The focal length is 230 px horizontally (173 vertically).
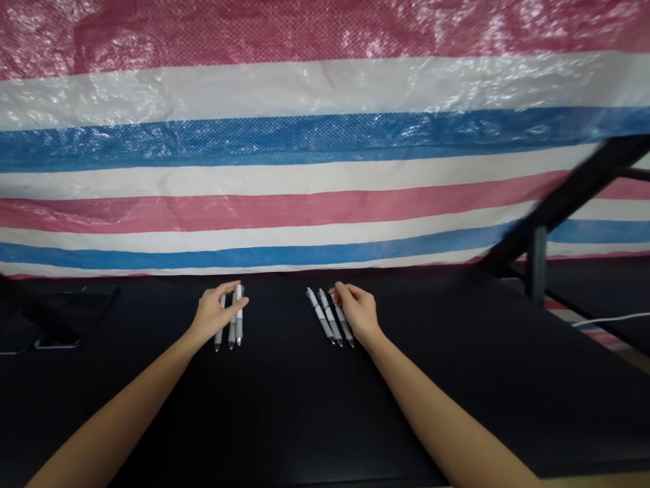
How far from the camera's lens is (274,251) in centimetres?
41.9

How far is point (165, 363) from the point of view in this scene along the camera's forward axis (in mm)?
259

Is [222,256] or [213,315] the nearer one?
[213,315]

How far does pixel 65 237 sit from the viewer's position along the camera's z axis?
27.6 cm

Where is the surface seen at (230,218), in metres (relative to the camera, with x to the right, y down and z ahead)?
(-0.144, -0.052, 0.343)

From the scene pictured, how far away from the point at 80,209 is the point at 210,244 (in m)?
0.209

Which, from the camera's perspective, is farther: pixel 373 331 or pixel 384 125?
pixel 373 331

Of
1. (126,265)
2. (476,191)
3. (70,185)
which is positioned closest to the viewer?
(70,185)

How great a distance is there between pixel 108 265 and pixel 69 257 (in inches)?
2.84

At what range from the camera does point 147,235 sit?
31.1 cm

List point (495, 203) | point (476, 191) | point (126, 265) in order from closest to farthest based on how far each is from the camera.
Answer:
point (126, 265)
point (476, 191)
point (495, 203)

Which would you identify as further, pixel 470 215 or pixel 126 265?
pixel 470 215

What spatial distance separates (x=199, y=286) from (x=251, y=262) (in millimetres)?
184

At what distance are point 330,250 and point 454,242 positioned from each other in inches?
11.26

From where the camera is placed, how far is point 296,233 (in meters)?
0.401

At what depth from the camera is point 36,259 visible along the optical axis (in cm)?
31.4

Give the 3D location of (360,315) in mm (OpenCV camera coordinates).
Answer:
(51, 149, 411)

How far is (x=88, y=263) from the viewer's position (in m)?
0.337

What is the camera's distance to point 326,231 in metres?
0.420

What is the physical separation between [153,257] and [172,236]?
8.7cm

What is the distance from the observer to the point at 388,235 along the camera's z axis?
484 mm

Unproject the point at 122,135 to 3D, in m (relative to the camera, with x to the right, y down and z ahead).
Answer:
(-0.226, -0.167, 0.211)

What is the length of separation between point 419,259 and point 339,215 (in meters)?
0.286
